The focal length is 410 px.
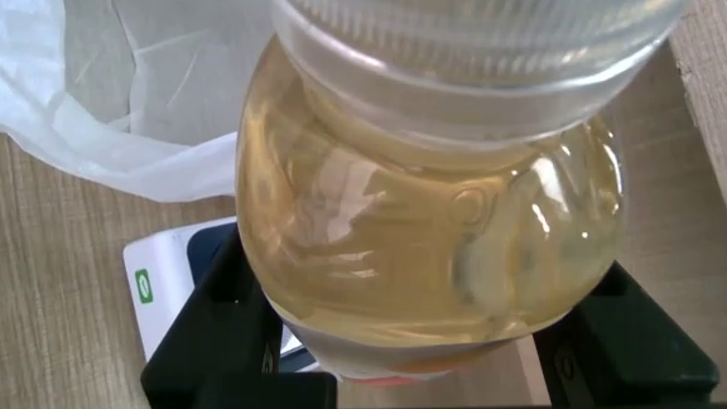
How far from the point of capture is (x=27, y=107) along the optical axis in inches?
5.85

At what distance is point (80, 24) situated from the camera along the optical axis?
244mm

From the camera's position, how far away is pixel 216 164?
0.642ft

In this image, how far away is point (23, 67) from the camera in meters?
0.142

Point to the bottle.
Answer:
(436, 222)

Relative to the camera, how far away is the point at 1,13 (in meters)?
0.130

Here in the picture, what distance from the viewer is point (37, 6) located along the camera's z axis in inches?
5.25

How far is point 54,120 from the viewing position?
0.508ft

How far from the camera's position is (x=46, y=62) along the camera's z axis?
14.4 centimetres

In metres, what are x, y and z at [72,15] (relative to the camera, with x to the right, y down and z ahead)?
(-0.178, -0.115, 0.243)
